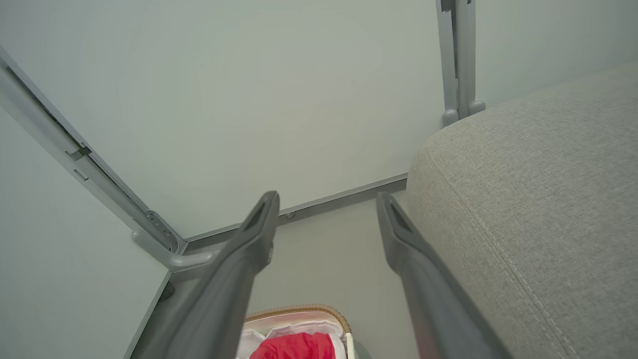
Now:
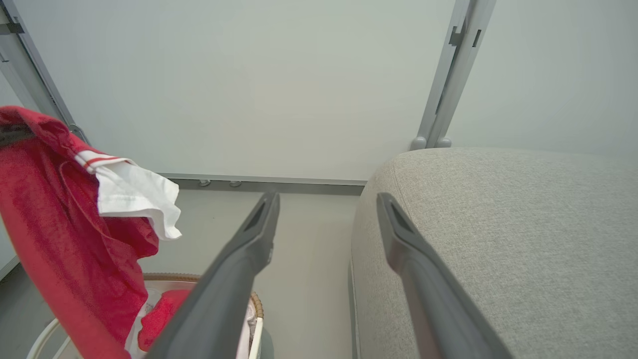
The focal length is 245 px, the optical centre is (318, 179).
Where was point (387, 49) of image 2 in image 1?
[382, 43]
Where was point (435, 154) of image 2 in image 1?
[466, 125]
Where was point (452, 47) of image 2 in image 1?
[447, 12]
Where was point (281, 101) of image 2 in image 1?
[304, 129]
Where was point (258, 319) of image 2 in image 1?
[347, 334]
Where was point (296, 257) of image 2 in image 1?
[368, 267]
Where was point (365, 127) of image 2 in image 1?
[390, 121]
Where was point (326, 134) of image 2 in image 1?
[355, 142]
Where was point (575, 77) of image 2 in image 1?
out of view
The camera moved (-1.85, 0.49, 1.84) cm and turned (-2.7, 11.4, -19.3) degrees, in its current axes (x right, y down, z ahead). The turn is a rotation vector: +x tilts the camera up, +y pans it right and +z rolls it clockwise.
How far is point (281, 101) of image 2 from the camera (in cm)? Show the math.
In image 1: (304, 129)
Lens distortion: small
Without the rotation = (304, 129) rotated by (2.7, -11.4, 19.3) degrees = (275, 105)
Disparity in x = 275 - 281 = -6 px, too small to triangulate
Estimated depth: about 62.3 cm
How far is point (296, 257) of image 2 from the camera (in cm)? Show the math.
In image 1: (368, 267)
Lens distortion: small
Without the rotation = (368, 267) rotated by (2.7, -11.4, 19.3) degrees = (290, 257)
Disparity in x = 290 - 296 = -6 px, too small to triangulate
Estimated depth: about 62.6 cm
